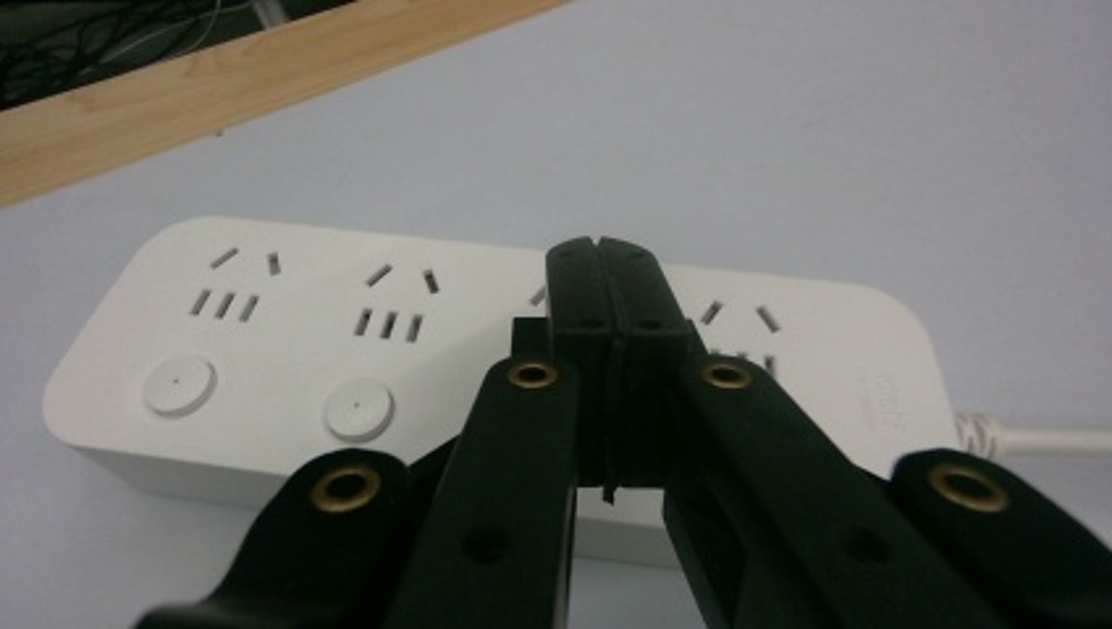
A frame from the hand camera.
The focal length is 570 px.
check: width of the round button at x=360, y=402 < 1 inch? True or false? true
